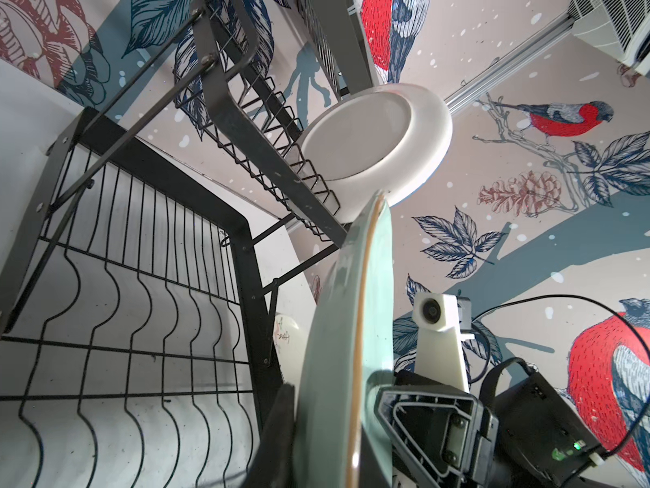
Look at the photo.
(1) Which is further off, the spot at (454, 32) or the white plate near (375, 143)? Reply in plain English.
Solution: For the spot at (454, 32) versus the white plate near (375, 143), the deeper object is the spot at (454, 32).
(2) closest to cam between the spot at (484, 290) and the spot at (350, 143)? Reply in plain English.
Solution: Comparing the spot at (484, 290) with the spot at (350, 143), the nearer to the camera is the spot at (350, 143).
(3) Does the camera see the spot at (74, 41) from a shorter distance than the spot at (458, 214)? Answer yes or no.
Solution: yes
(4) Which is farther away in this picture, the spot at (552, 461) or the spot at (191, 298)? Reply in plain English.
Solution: Depth comparison of the spot at (552, 461) and the spot at (191, 298): the farther is the spot at (191, 298).
